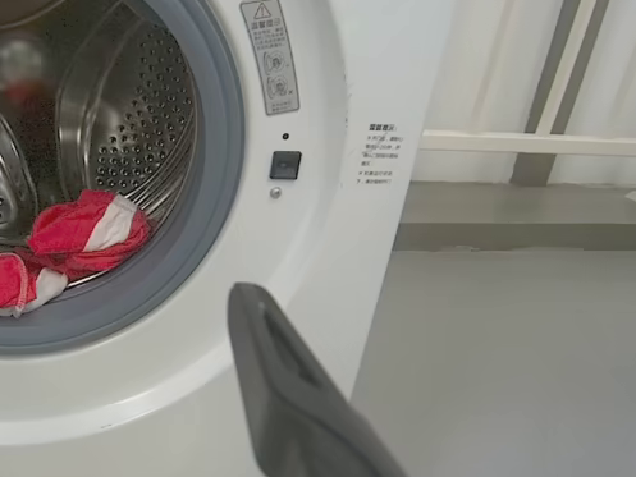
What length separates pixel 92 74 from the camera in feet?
2.24

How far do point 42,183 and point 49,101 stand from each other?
10.9 cm

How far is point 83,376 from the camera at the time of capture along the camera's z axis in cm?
47.7

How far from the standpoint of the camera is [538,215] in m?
1.58

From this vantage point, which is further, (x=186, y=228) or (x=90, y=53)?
(x=90, y=53)

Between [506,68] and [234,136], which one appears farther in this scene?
[506,68]

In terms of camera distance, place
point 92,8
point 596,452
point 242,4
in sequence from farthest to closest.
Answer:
point 596,452 > point 92,8 > point 242,4

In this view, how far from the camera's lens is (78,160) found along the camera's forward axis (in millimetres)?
728

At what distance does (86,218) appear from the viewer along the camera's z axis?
492mm

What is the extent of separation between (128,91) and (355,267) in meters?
0.37

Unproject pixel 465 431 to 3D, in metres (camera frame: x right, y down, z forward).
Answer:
(0.191, 0.261, 0.953)

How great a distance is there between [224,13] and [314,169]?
133 mm

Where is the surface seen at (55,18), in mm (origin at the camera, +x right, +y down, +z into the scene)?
(-281, -246, 626)

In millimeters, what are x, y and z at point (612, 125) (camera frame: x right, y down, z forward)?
(654, -264, 1641)

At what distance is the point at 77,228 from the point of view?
490 mm

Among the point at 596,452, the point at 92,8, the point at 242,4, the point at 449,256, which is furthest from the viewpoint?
the point at 449,256

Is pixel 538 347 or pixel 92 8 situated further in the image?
pixel 538 347

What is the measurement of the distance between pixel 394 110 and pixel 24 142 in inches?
19.10

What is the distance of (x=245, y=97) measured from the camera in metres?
0.42

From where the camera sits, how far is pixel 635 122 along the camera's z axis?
1.68 metres

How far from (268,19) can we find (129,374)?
294 mm

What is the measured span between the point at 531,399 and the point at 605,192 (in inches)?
34.98

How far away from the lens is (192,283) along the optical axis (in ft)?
1.57
